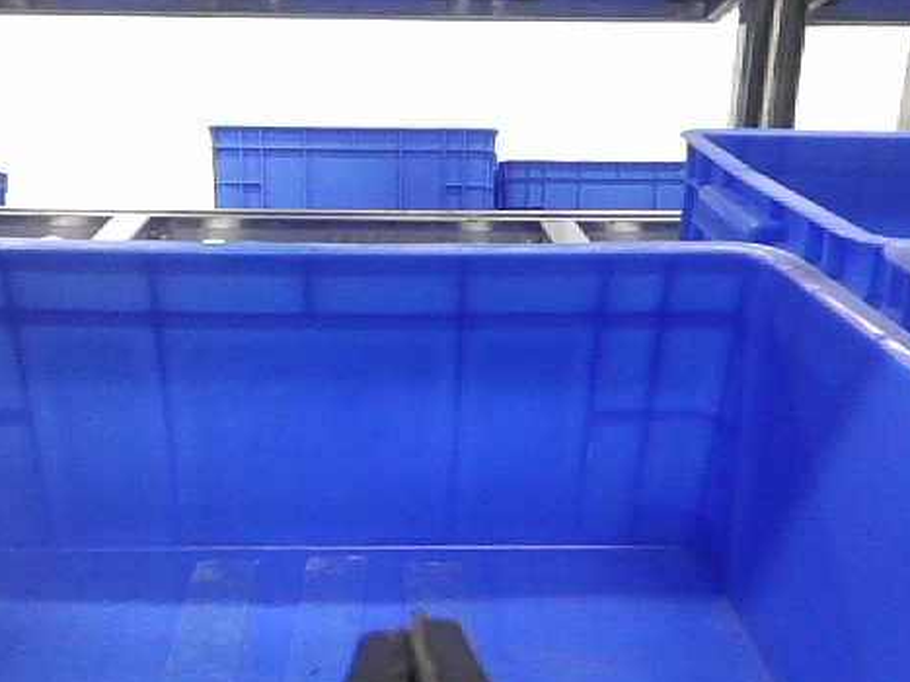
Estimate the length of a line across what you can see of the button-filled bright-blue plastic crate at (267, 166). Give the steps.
Real size ≈ 41.1 cm
Edges: (214, 167), (493, 170)
Size in pixels = √((493 − 214)² + (170 − 167)²) = 279 px
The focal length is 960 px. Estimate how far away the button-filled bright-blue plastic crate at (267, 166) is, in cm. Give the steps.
Distance = focal length × real size ÷ size in pixels = 960 × 41.1 ÷ 279 = 141.4 cm
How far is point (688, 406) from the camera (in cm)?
46.1
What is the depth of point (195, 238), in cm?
107.8
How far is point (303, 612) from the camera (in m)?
0.448
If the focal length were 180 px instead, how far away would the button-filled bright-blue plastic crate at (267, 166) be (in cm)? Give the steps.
Distance = focal length × real size ÷ size in pixels = 180 × 41.1 ÷ 279 = 26.5 cm
